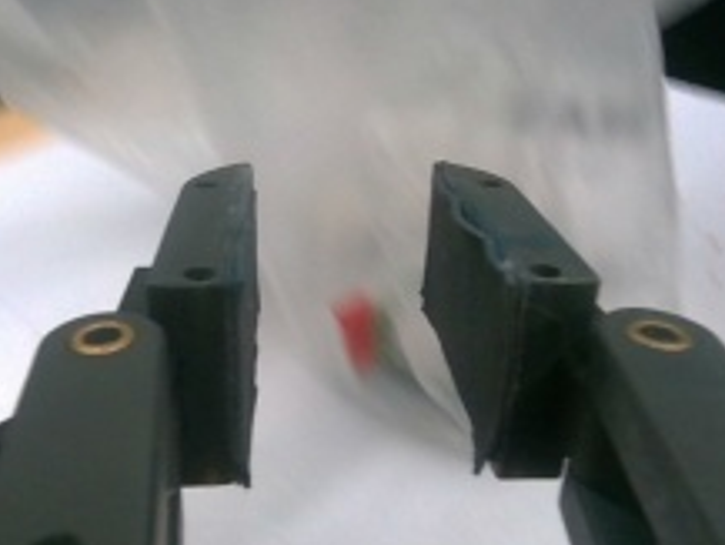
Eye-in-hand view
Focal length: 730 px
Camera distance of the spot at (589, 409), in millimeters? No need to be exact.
83 mm.
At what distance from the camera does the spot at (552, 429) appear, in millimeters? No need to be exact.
90 mm.
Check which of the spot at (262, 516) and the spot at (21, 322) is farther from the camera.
The spot at (21, 322).
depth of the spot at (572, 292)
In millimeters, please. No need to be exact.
83 mm.
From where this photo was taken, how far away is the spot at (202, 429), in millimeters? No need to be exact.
85 mm.
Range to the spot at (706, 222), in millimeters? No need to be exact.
349 mm.
